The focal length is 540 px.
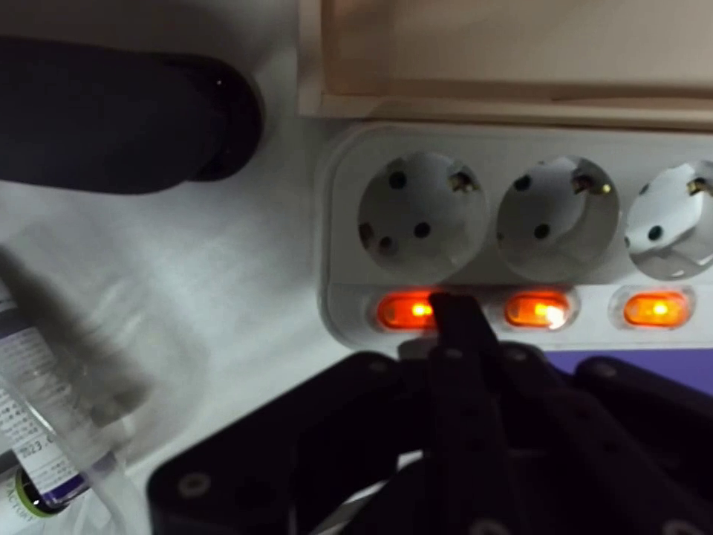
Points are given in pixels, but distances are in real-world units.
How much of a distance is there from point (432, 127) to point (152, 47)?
93mm

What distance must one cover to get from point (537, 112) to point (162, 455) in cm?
19.1

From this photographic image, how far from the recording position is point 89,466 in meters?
0.171

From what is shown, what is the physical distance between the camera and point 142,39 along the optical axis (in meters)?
0.172

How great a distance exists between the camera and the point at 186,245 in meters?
0.195

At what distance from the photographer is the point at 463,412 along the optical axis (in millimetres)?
98

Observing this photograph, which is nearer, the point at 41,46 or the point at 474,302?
the point at 41,46

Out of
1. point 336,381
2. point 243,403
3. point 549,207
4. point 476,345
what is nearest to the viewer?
point 336,381

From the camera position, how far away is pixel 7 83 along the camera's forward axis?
122mm

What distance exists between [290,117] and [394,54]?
0.130 ft

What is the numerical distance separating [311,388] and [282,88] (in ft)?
0.363

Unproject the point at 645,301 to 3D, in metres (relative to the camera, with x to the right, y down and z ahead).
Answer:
(0.096, 0.011, 0.181)

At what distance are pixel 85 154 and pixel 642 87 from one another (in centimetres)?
18.0

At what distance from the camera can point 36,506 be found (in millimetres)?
196

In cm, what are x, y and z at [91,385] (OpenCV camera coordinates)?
(-9.9, 4.4, 20.4)

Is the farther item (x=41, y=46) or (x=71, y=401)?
(x=71, y=401)

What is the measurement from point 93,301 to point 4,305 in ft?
0.090

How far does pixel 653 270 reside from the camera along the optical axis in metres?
0.182

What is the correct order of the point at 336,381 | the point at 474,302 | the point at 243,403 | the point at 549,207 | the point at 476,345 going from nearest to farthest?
the point at 336,381
the point at 476,345
the point at 474,302
the point at 549,207
the point at 243,403

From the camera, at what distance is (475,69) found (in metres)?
0.183

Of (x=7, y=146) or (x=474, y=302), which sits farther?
(x=474, y=302)

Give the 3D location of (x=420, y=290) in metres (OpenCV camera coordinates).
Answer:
(0.020, 0.007, 0.170)

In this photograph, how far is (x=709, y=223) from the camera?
0.184 meters
